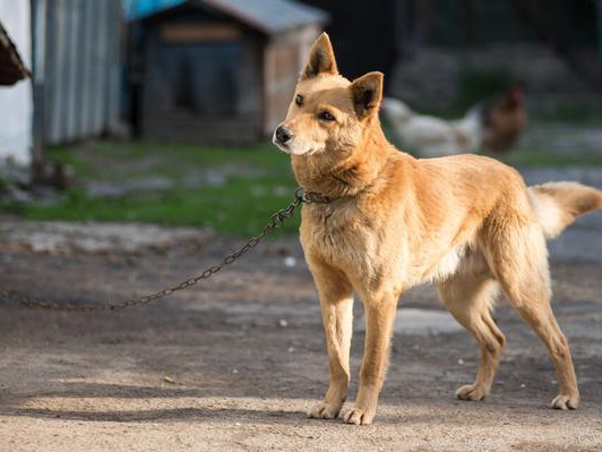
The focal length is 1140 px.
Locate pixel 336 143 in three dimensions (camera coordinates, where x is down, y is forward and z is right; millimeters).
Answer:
(-374, 5142, 161)

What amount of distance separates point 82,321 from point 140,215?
410cm

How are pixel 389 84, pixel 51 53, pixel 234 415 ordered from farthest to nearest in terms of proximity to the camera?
1. pixel 389 84
2. pixel 51 53
3. pixel 234 415

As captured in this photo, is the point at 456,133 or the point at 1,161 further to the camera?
the point at 456,133

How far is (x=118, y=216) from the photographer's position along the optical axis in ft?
37.3

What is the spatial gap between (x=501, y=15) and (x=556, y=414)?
19.8 m

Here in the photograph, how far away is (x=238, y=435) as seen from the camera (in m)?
4.91

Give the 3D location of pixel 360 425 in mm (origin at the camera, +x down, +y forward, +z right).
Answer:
(906, 5164, 270)

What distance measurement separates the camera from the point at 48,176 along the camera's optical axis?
12.9 m

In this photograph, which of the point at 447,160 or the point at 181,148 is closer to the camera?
the point at 447,160

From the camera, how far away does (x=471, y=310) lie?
20.0ft

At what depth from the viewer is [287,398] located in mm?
5697

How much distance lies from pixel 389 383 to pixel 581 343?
1603 millimetres

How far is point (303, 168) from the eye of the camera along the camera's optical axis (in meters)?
5.26

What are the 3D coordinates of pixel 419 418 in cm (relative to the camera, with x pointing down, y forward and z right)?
(91, 535, 56)

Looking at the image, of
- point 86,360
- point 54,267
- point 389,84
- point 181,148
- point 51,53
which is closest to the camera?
point 86,360

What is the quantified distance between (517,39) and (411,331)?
1810 cm

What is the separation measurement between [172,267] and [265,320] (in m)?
1.86

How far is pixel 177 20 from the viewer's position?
17678 mm

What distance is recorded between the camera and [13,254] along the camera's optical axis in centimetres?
944

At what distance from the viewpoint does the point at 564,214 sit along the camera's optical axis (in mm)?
6178

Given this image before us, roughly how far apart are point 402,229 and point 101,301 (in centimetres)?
331

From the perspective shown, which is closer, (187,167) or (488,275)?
(488,275)
